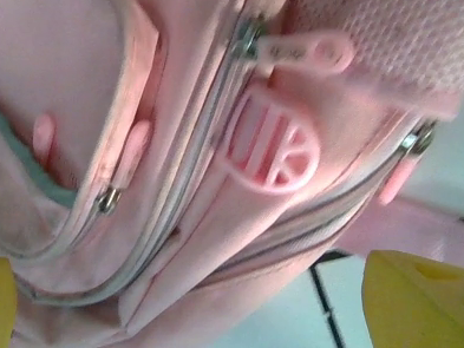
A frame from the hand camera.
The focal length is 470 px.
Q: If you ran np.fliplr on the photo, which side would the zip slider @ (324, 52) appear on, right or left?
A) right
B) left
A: B
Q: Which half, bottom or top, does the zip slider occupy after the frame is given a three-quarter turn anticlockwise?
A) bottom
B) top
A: A
